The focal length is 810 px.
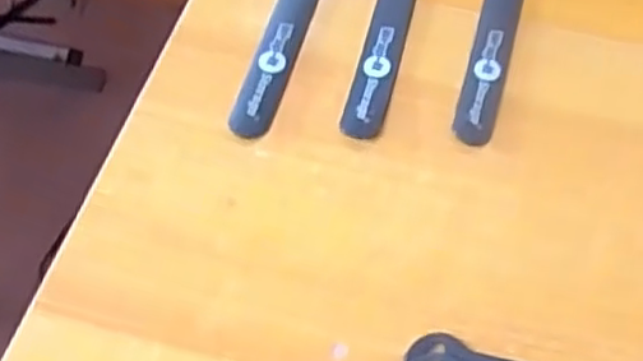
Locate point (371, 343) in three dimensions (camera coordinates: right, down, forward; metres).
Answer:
(0.022, 0.069, 0.344)

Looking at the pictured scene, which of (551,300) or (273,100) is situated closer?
(551,300)

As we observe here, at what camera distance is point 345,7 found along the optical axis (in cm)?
42.4

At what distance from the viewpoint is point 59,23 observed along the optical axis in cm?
114.0

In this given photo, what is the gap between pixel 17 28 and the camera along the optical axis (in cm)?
113.1

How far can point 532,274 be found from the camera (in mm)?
350

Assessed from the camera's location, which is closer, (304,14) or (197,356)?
(197,356)

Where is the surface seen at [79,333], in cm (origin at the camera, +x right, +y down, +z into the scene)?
(-9.9, 6.4, 35.9)

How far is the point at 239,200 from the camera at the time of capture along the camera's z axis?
1.256 feet

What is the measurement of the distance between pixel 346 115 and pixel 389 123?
0.068ft

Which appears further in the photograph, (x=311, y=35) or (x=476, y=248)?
(x=311, y=35)

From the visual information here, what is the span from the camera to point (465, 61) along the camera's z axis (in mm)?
395

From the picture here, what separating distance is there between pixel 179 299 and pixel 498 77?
18.0cm

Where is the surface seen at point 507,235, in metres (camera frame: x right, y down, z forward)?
(0.084, 0.025, 0.360)

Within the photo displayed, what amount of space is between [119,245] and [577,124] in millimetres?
217

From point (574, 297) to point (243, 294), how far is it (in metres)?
0.145

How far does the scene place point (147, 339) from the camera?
0.356 metres

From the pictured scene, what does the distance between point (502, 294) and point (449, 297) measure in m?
0.023

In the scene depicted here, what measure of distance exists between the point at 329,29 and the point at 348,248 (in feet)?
0.391

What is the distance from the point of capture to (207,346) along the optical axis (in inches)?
13.87

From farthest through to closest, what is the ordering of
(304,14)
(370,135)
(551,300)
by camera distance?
1. (304,14)
2. (370,135)
3. (551,300)

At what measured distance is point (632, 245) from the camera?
13.64 inches

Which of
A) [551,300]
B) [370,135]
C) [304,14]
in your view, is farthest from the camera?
[304,14]
